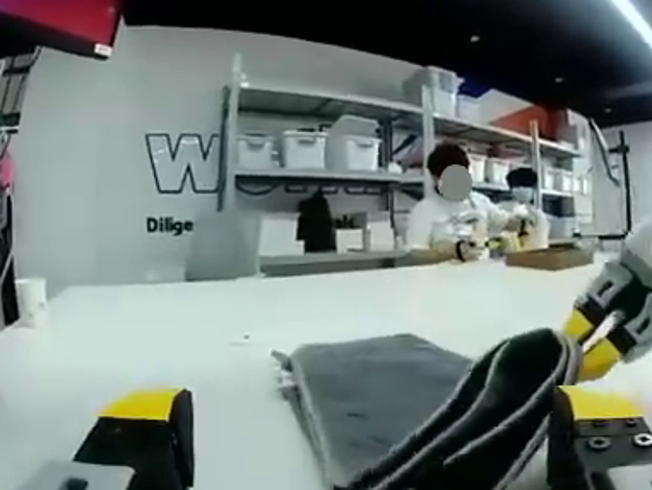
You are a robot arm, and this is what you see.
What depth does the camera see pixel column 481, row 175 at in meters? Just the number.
2.89
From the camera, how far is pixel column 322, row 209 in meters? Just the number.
2.77
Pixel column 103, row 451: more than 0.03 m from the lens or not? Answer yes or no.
Yes
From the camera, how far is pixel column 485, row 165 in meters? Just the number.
2.89
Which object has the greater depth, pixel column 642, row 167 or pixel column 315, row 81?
pixel column 642, row 167
